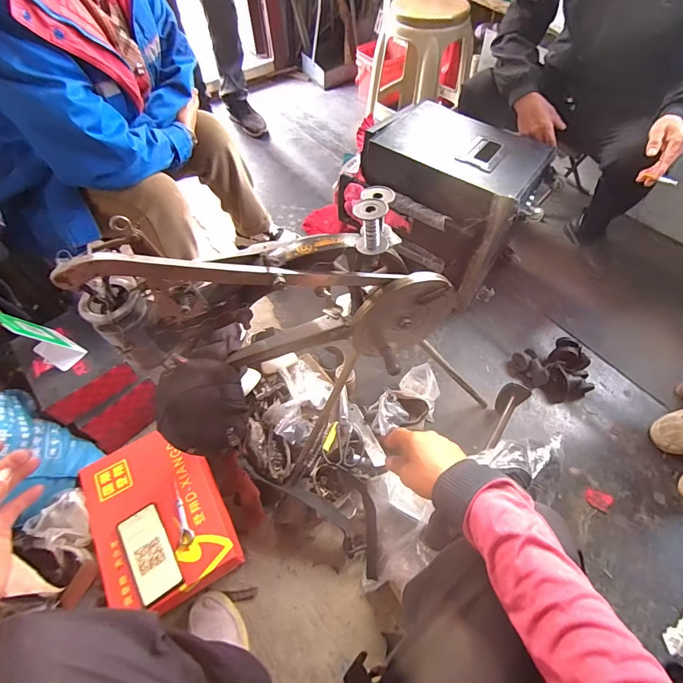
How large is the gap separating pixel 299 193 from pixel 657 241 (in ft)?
3.964

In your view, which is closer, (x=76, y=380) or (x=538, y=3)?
(x=76, y=380)

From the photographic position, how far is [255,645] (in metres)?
0.685

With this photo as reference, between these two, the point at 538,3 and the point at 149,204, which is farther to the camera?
the point at 538,3

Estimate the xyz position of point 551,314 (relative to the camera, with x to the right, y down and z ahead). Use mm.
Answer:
(608, -78, 1114)

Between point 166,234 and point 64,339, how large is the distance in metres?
0.300

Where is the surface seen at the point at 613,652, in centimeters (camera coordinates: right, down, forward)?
(19.9, 22.8, 28.1)

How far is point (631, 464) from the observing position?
889 mm

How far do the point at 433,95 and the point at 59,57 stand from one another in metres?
1.118

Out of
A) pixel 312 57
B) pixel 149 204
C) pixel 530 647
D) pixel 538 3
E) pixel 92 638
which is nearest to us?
pixel 530 647

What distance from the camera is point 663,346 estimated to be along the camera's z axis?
1.085 m

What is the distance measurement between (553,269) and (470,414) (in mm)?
587

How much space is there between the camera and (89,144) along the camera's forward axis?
735mm

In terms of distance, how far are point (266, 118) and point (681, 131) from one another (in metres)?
1.397

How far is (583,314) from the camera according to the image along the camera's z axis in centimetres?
115.8

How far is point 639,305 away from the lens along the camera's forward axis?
1.152 meters

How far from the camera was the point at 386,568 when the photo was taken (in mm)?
734

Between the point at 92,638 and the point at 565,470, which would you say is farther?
the point at 565,470

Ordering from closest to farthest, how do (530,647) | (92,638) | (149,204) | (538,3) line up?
(530,647) < (92,638) < (149,204) < (538,3)

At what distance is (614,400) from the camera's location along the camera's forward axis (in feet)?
3.182

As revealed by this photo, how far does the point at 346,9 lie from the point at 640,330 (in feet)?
5.543

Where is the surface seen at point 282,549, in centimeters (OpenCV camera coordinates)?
(-11.9, 42.3, 78.0)

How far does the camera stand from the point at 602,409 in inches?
37.86
